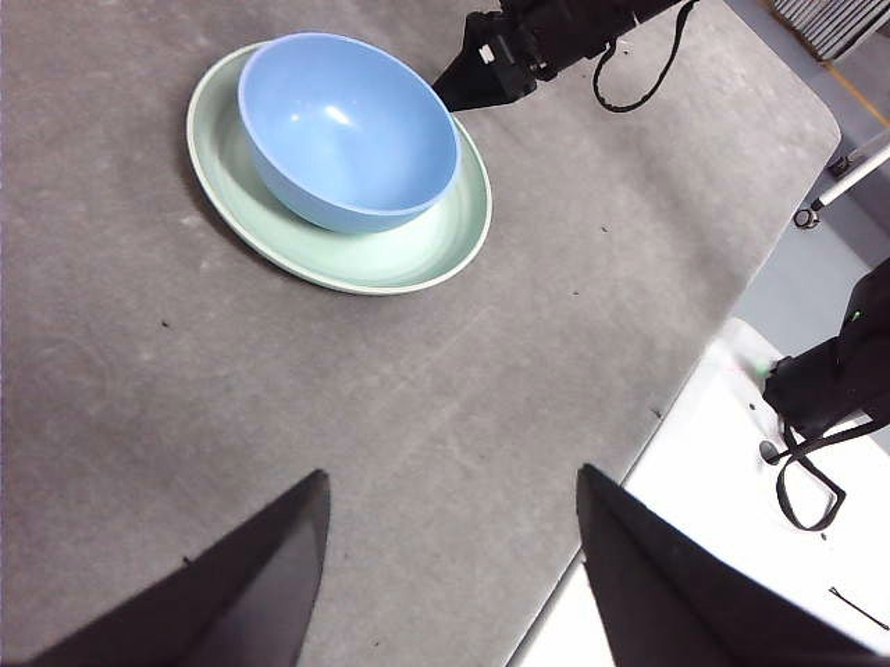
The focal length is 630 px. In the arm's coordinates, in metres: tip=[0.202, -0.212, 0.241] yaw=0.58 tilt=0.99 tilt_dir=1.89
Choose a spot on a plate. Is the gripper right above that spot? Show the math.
Plate: at (419, 259)
Spot straight below the gripper: (286, 640)
Gap right in the picture ≈ 0.051 m
Gap up in the picture ≈ 0.233 m
Picture right, in the arm's axes = (cos(yaw), sin(yaw)) = (cos(0.58), sin(0.58)) = (0.836, 0.548)
Picture up, in the arm's axes = (-sin(yaw), cos(yaw)) = (-0.548, 0.836)
Move = gap right × picture right + gap up × picture up = 0.051 × (0.836, 0.548) + 0.233 × (-0.548, 0.836) = (-0.085, 0.223) m
Goal = tip + move = (0.202, -0.212) + (-0.085, 0.223) = (0.117, 0.011) m
Distance to move = √((-0.085)² + 0.223²) = 0.239 m
Lined up (within 0.02 m)? 0.239 ≥ 0.02, so no
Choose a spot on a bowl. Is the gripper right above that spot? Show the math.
Bowl: at (348, 132)
Spot straight below the gripper: (286, 640)
Gap right in the picture ≈ -0.008 m (as if seen from straight overhead; perspective puts the point's pixel right of the landing spot)
Gap up in the picture ≈ 0.321 m
Picture right, in the arm's axes = (cos(yaw), sin(yaw)) = (cos(0.58), sin(0.58)) = (0.836, 0.548)
Picture up, in the arm's axes = (-sin(yaw), cos(yaw)) = (-0.548, 0.836)
Move = gap right × picture right + gap up × picture up = -0.008 × (0.836, 0.548) + 0.321 × (-0.548, 0.836) = (-0.183, 0.264) m
Goal = tip + move = (0.202, -0.212) + (-0.183, 0.264) = (0.019, 0.052) m
Distance to move = √((-0.183)² + 0.264²) = 0.321 m
Lined up (within 0.02 m)? 0.321 ≥ 0.02, so no
